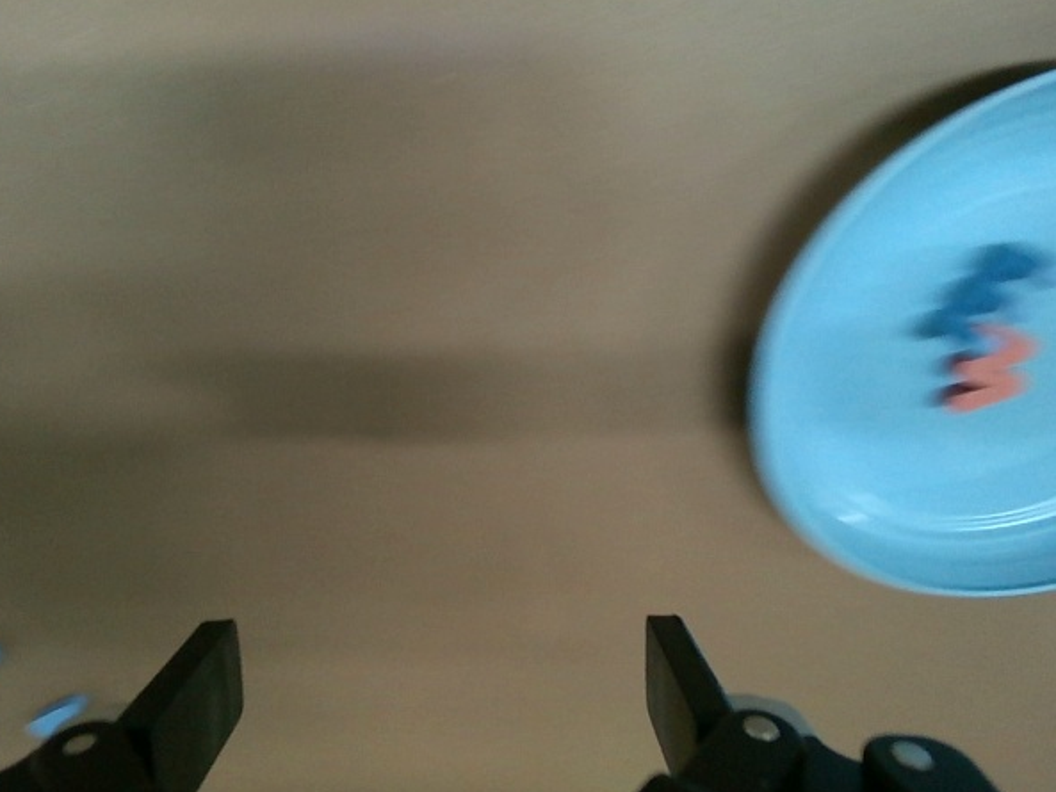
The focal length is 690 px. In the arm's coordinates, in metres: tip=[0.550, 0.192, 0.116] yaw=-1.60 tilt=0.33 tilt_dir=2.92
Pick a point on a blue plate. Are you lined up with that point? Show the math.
Blue plate: pixel (903, 378)
Spot straight below the gripper: (478, 400)
Offset right in the picture ≈ 0.159 m
Offset up in the picture ≈ 0.013 m
Picture right, in the arm's axes = (cos(yaw), sin(yaw)) = (cos(-1.60), sin(-1.60)) = (-0.029, -1.000)
Picture up, in the arm's axes = (-sin(yaw), cos(yaw)) = (1.000, -0.029)
Move = offset right × picture right + offset up × picture up = 0.159 × (-0.029, -1.000) + 0.013 × (1.000, -0.029) = (0.008, -0.159) m
New position = tip + move = (0.550, 0.192) + (0.008, -0.159) = (0.558, 0.033) m
Distance to move = √(0.008² + (-0.159)²) = 0.159 m
Lined up (within 0.02 m)? 0.159 ≥ 0.02, so no
